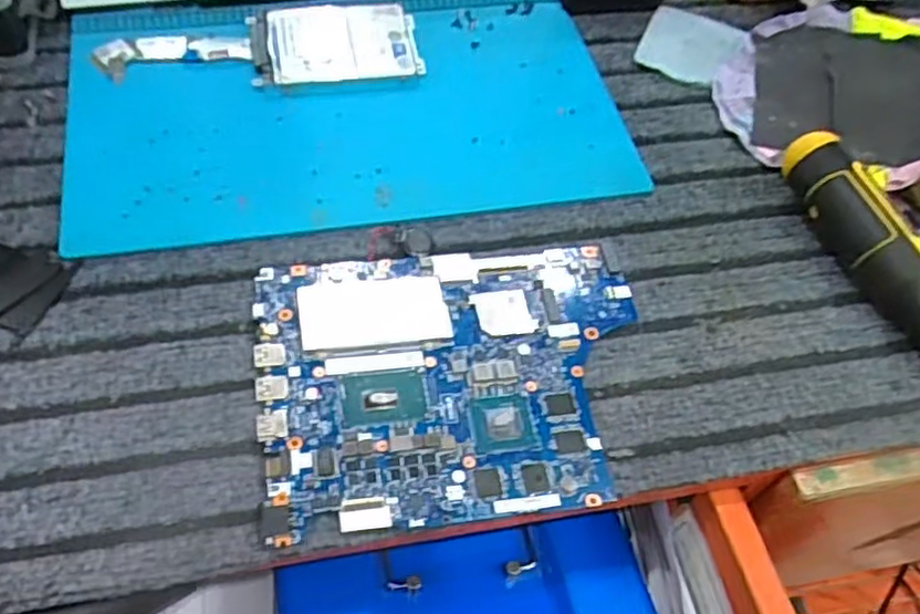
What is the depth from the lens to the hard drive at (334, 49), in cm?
49.9
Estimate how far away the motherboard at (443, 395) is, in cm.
37.9
